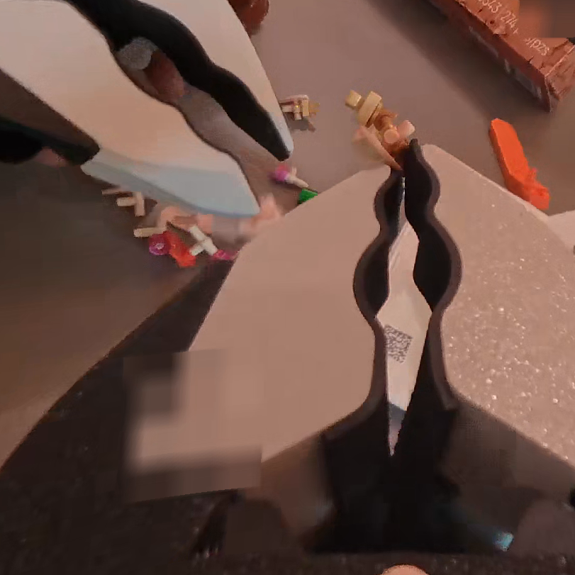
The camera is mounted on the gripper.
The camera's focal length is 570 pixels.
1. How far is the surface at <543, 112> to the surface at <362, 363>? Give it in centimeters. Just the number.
33.6
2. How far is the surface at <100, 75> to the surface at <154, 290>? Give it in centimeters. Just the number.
7.2
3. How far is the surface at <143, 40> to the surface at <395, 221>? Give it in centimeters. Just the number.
13.0
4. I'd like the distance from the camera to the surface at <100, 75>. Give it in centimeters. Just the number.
16.0
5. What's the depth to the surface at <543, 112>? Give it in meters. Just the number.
0.343
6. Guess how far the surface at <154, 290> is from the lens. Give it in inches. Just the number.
8.0
